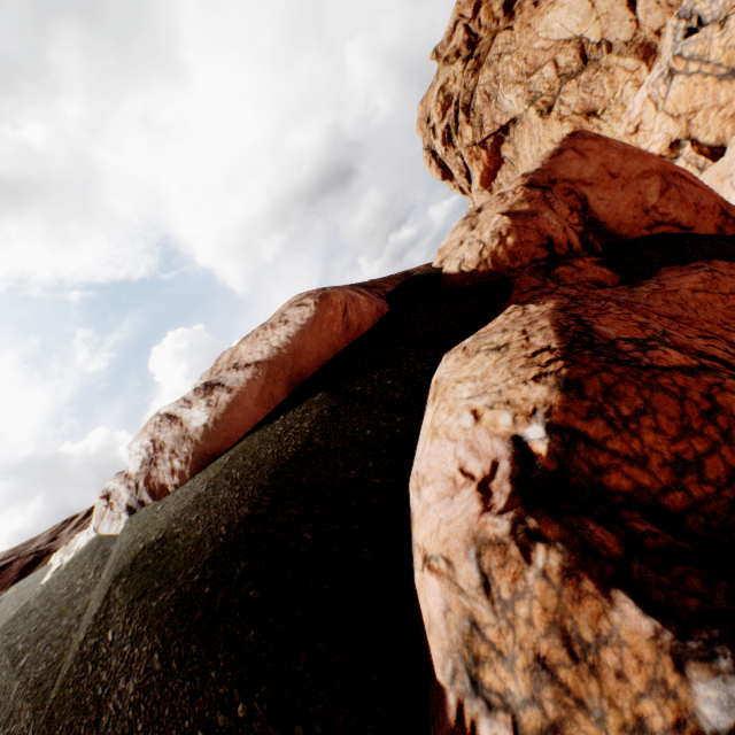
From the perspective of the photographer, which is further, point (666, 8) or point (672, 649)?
point (666, 8)

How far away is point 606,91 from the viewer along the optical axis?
87.0ft

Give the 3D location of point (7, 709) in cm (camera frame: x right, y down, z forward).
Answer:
(-375, 356, 383)

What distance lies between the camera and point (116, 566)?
14.5 ft

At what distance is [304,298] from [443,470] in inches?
232

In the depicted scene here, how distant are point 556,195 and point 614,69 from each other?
28.6 metres

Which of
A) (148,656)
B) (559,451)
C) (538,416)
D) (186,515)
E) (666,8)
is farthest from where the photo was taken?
(666,8)

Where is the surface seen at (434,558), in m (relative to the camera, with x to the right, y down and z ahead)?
(0.52, 1.49, 2.86)

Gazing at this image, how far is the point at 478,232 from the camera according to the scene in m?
7.57

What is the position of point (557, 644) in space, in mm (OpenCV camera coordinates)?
(1110, 1620, 2146)

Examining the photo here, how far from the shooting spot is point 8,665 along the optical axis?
14.0 ft

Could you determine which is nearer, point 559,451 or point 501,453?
point 559,451

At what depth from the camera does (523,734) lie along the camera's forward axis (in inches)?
84.3

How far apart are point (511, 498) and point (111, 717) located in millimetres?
3846

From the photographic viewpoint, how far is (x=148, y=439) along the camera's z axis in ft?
22.0

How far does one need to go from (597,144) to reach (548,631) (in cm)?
1006

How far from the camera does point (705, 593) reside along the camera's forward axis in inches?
79.2

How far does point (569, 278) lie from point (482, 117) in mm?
35994

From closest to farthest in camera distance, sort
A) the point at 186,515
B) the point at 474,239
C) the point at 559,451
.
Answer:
the point at 559,451 < the point at 186,515 < the point at 474,239

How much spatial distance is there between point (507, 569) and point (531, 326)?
2327 mm

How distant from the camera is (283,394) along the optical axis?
611 centimetres

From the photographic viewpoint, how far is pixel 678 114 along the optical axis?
65.0ft

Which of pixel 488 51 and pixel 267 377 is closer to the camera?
pixel 267 377
